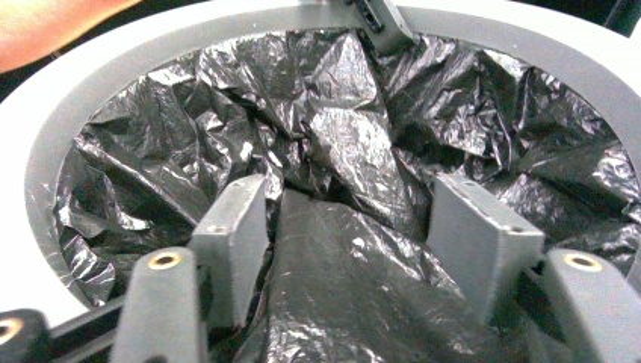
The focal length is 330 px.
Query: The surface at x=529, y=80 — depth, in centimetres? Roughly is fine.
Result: About 18 cm
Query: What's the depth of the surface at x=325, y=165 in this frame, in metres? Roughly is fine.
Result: About 0.24 m
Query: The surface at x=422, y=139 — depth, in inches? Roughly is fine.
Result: About 9 in
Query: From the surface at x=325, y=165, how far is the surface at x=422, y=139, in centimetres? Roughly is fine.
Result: About 7 cm
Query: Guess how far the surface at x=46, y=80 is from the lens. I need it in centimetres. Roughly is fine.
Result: About 15 cm
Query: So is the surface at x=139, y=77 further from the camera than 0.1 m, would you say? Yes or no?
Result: Yes
